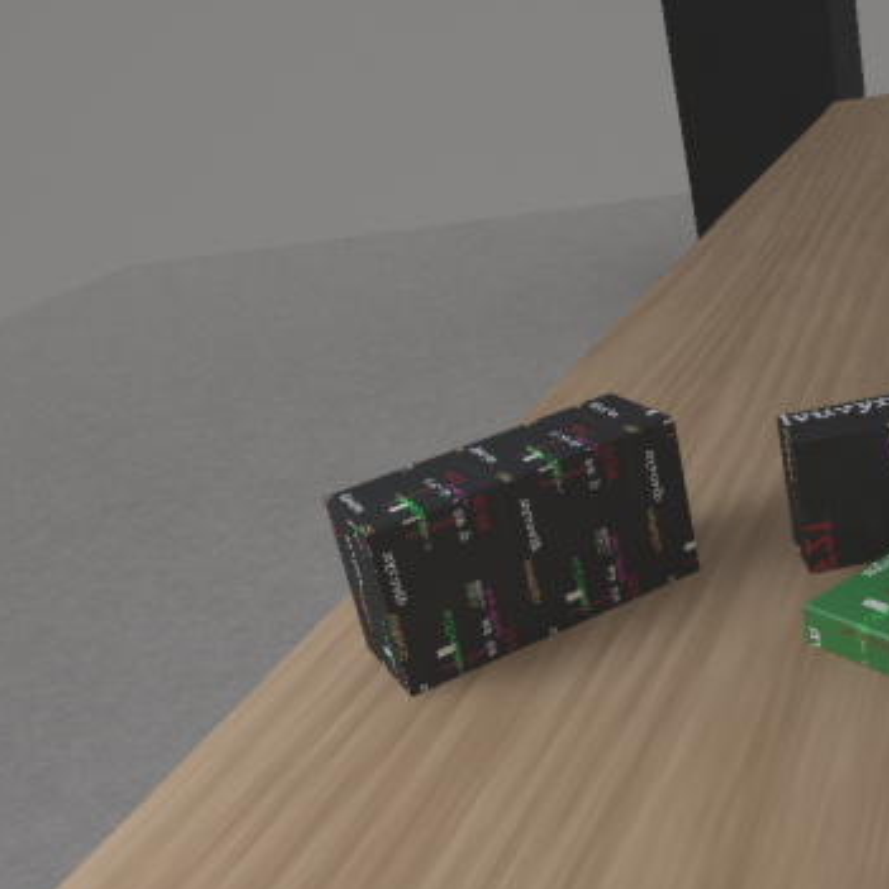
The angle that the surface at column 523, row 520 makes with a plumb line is 0°.
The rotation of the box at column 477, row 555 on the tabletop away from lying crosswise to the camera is 23°.
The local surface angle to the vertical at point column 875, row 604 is 90°.
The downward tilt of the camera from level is 19°.
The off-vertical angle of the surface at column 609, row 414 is 90°.
